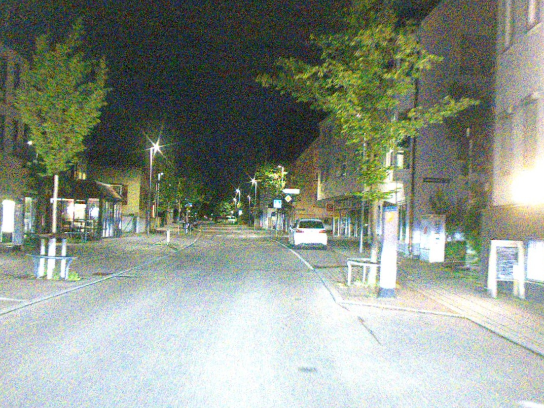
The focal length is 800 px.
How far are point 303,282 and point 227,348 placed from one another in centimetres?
1010

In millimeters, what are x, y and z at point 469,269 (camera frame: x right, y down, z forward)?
(5768, 1820, 23310)

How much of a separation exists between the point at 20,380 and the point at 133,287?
1038cm

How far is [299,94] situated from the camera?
18.6 meters

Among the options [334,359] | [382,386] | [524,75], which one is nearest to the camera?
[382,386]

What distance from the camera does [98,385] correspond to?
24.7 feet

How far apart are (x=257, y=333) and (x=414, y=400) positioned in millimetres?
4355

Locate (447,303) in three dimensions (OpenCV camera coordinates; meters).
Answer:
(3.35, 1.81, 15.21)

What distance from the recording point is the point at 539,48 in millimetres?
16634

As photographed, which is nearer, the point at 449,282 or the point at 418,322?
the point at 418,322

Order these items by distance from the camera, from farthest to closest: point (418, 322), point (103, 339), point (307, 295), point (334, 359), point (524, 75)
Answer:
1. point (524, 75)
2. point (307, 295)
3. point (418, 322)
4. point (103, 339)
5. point (334, 359)

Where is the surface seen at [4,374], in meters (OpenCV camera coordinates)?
(-2.71, 1.65, 8.00)

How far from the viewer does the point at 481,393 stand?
7372 millimetres

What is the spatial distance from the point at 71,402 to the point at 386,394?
2805mm

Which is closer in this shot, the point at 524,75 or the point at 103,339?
the point at 103,339

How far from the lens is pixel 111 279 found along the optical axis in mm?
20518

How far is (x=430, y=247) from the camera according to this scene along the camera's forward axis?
2872 cm

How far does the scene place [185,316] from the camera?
12.9m

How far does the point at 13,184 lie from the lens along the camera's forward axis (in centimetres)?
3977

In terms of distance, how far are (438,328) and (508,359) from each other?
2.69 meters

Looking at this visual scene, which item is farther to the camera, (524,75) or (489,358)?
(524,75)

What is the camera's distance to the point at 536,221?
15871 mm

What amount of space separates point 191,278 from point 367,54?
7.30 m
